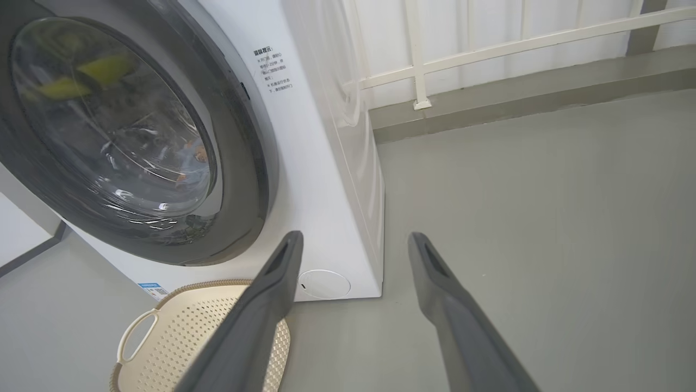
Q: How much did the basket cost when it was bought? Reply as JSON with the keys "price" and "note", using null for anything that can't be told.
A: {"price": null, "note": "The photo doesn't show what the basket cost."}
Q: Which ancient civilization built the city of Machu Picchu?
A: Machu Picchu was built by the Inca.
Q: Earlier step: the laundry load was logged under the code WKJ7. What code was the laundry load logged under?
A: WKJ7
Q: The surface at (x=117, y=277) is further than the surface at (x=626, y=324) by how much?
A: by 40.2 centimeters
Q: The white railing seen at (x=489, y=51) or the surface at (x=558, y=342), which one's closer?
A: That's the surface at (x=558, y=342).
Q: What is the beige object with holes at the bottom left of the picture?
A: A plastic basket
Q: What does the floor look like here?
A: Smooth, plain grey floor
